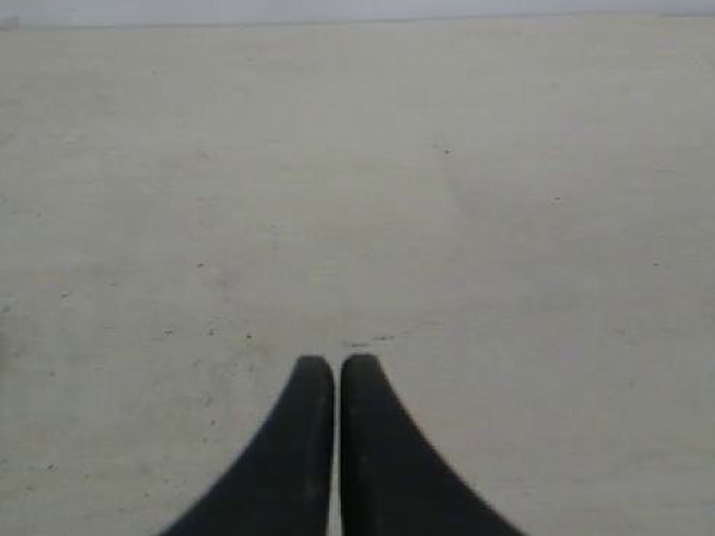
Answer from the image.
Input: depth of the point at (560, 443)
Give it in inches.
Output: 12.1 in
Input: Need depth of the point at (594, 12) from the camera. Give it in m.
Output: 0.671 m
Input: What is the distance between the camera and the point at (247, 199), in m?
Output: 0.436 m
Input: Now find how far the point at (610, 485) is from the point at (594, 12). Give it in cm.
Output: 51.5 cm
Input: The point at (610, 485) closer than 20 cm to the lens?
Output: no
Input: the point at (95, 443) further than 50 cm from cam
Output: no
